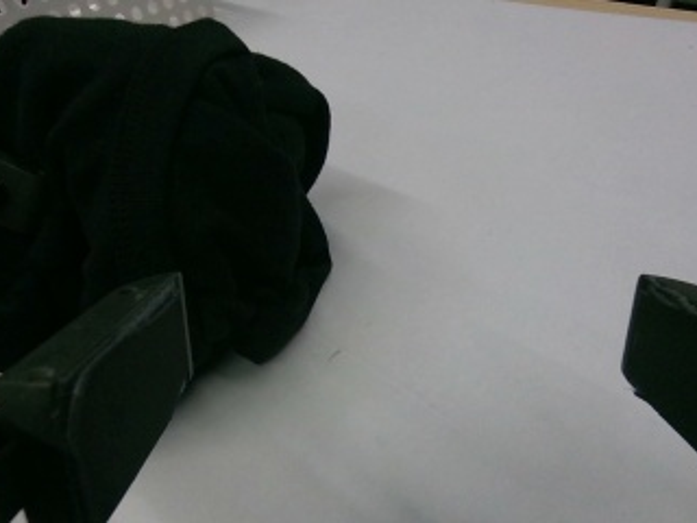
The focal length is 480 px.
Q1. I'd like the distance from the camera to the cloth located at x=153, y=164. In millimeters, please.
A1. 148

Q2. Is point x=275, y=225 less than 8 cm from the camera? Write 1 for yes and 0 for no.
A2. 0

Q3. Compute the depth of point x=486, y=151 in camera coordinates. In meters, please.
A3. 0.265

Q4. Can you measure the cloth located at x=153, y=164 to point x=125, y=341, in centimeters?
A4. 9.3

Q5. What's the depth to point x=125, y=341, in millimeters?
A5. 70

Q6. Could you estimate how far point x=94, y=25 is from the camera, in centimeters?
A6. 16.2

